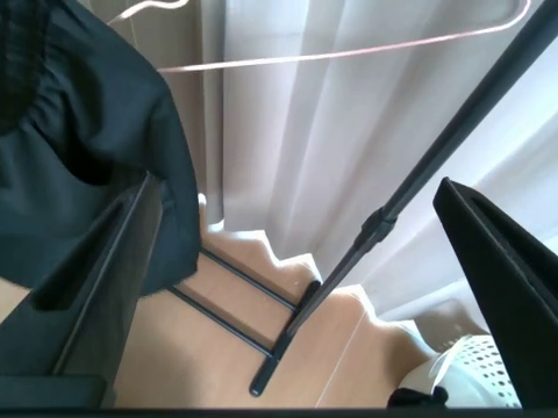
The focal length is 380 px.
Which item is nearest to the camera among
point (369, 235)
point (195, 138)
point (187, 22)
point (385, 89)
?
point (369, 235)

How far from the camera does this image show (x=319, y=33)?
0.590 meters

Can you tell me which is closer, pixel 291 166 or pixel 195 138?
pixel 291 166

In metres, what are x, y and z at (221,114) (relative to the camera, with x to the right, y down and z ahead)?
(-0.129, -0.213, 0.847)

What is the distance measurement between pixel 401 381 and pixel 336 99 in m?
0.951

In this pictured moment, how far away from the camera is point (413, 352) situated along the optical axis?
1.244 meters

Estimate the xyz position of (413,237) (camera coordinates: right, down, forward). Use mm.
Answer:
(327, 70, 922)

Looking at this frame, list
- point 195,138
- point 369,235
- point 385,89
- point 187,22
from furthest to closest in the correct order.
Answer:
point 195,138, point 187,22, point 385,89, point 369,235

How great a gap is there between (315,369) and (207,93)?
88.4 cm

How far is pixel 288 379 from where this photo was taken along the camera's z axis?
115.6cm

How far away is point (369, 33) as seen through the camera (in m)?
0.534

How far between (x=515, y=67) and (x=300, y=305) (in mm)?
1075

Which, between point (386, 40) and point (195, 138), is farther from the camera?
point (195, 138)

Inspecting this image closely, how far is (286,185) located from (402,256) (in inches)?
14.15

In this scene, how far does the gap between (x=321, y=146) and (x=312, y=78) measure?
0.158 m

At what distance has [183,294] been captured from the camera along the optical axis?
1.225 m

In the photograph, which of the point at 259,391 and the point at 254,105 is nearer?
the point at 254,105

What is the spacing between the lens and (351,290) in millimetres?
1301

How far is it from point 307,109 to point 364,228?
1.008 ft

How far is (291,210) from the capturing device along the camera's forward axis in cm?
101.0

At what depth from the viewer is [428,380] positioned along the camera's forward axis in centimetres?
90.3

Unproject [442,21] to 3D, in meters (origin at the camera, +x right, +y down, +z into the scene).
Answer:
(0.209, -0.240, 0.481)

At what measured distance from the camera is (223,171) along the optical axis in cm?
97.6
